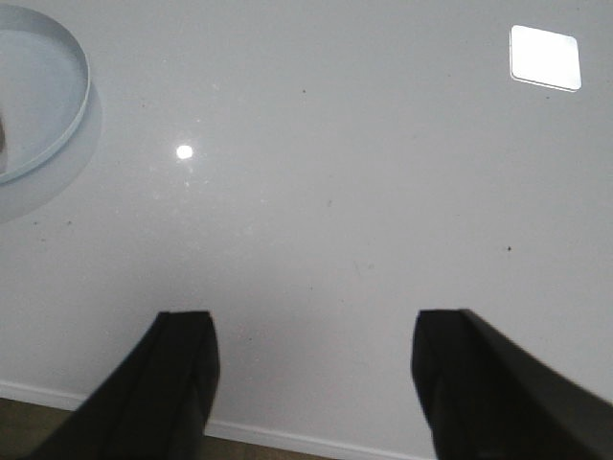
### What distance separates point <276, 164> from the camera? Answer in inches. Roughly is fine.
16 in or so.

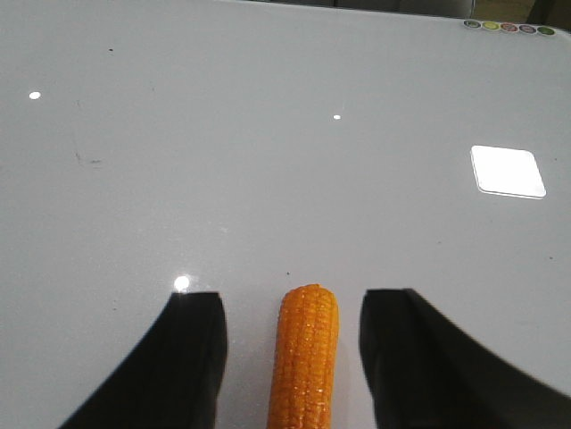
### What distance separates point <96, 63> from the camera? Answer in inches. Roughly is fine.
23 in or so.

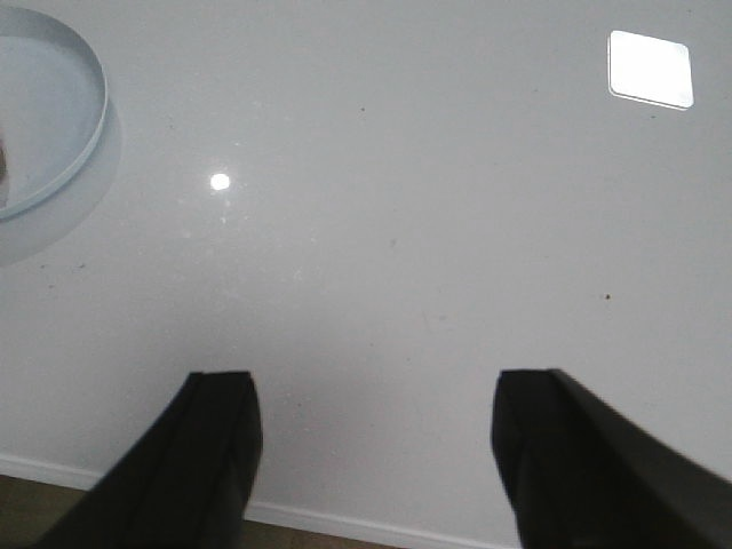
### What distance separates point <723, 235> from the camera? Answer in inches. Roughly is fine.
17 in or so.

